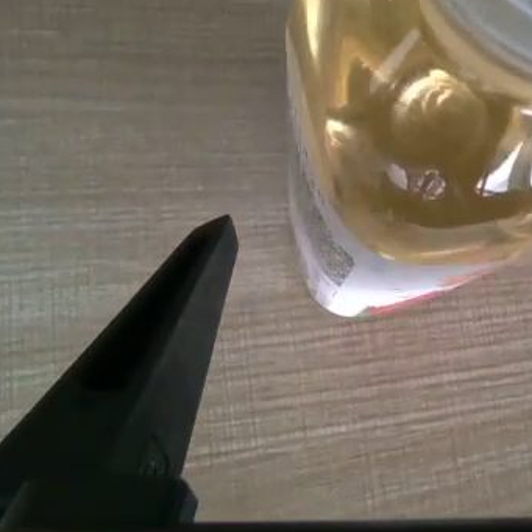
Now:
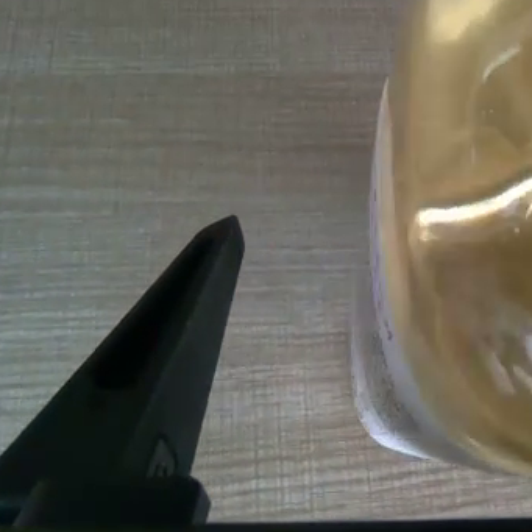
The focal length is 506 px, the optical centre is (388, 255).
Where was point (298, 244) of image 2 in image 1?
[228, 148]
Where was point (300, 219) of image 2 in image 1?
[229, 126]
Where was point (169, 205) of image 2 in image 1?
[106, 113]
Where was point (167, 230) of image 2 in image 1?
[106, 136]
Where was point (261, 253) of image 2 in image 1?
[196, 157]
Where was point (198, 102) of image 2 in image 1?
[127, 15]
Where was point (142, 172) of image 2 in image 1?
[78, 82]
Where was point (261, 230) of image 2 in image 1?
[195, 137]
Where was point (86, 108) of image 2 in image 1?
[15, 19]
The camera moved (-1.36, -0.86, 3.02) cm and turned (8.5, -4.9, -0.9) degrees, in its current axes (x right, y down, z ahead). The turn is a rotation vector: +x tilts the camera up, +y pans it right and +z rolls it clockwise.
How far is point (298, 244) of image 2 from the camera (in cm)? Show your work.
Match in image 1: (228, 148)
Lens distortion: small
Without the rotation = (228, 148) rotated by (-8.5, 4.9, 0.9) degrees = (278, 224)
Disparity in x = 278 - 298 = -20 px
Pixels from centre = 278 - 388 = -110 px
Depth = (focal length * move right - pixels from centre * move ahead) / disparity = (506 * (-1.36) - (-110) * 3.02) / (-20) = (-688.16 - (-332.2)) / (-20) = -355.96 / (-20) = 17.8 cm
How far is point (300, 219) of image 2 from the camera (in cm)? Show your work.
Match in image 1: (229, 126)
Lens distortion: small
Without the rotation = (229, 126) rotated by (-8.5, 4.9, 0.9) degrees = (280, 204)
Disparity in x = 280 - 300 = -20 px
Pixels from centre = 280 - 388 = -108 px
Depth = (focal length * move right - pixels from centre * move ahead) / disparity = (506 * (-1.36) - (-108) * 3.02) / (-20) = (-688.16 - (-326.16)) / (-20) = -362 / (-20) = 18.1 cm
